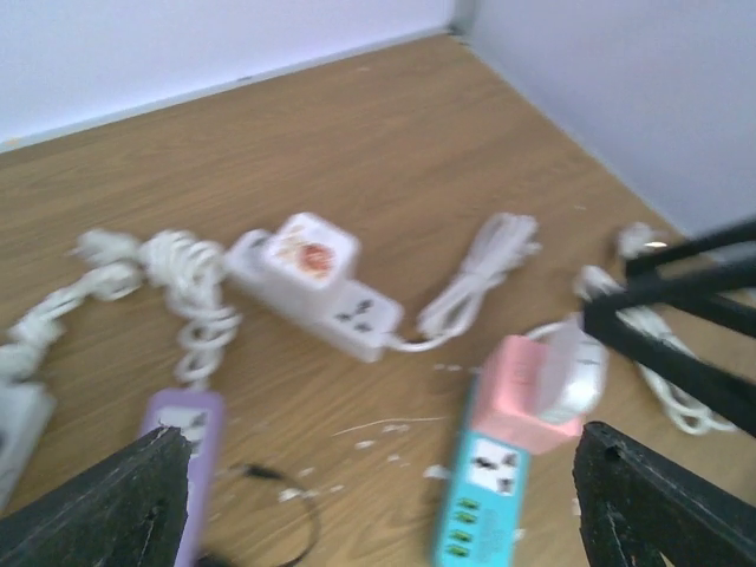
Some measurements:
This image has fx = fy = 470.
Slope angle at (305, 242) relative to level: 2 degrees
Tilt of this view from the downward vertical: 34 degrees
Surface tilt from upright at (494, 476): 88 degrees
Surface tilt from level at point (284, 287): 86 degrees
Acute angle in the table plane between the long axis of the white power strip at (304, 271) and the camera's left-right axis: 12 degrees
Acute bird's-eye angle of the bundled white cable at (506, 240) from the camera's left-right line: 48 degrees
